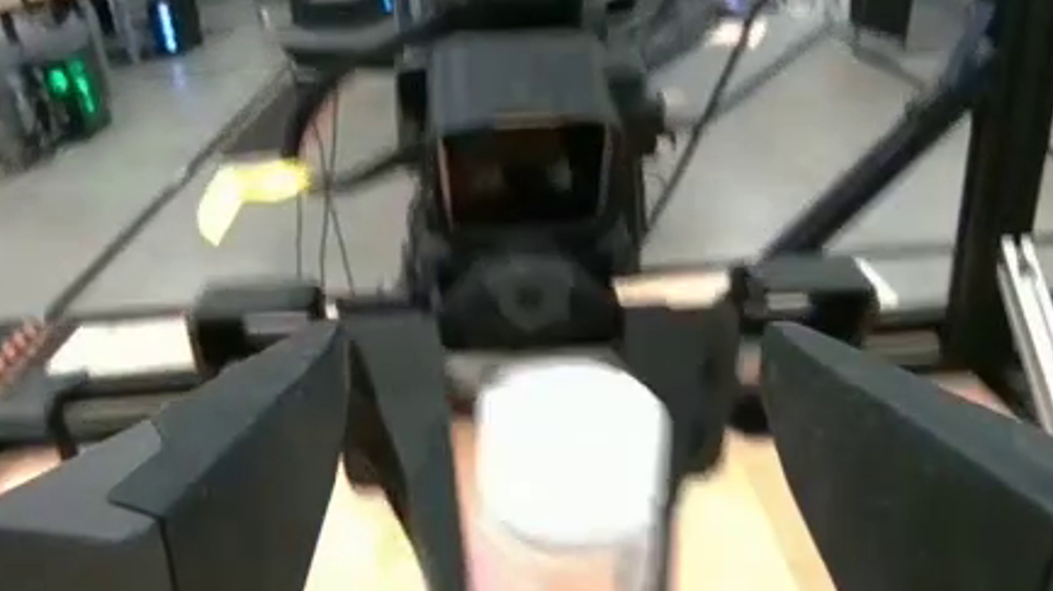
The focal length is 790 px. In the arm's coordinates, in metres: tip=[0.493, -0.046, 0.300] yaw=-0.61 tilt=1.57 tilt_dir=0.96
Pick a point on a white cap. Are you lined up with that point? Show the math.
White cap: pixel (572, 417)
Going straight down, the gripper lands at: (566, 565)
Offset right in the picture ≈ 0.004 m
Offset up in the picture ≈ 0.019 m
Picture right, in the arm's axes = (cos(yaw), sin(yaw)) = (cos(-0.61), sin(-0.61)) = (0.820, -0.573)
Picture up, in the arm's axes = (-sin(yaw), cos(yaw)) = (0.573, 0.820)
Move = offset right × picture right + offset up × picture up = 0.004 × (0.820, -0.573) + 0.019 × (0.573, 0.820) = (0.014, 0.013) m
Target = tip + move = (0.493, -0.046) + (0.014, 0.013) = (0.507, -0.033) m
Distance to move = √(0.014² + 0.013²) = 0.019 m
Lined up (within 0.02 m)? 0.019 < 0.02, so yes
